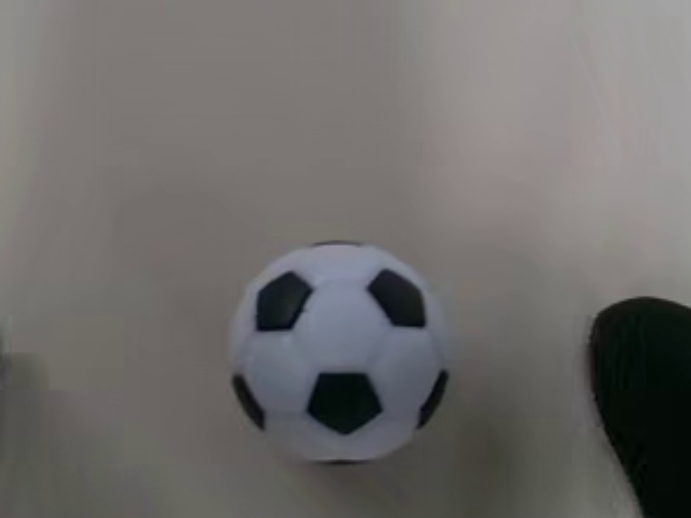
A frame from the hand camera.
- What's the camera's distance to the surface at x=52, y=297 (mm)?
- 104 mm or so.
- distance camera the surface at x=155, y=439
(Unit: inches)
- About 4 in from the camera.
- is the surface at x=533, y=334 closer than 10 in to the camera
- yes
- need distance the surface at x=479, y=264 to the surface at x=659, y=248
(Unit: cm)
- It comes to 2 cm.
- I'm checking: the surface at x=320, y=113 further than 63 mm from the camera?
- yes
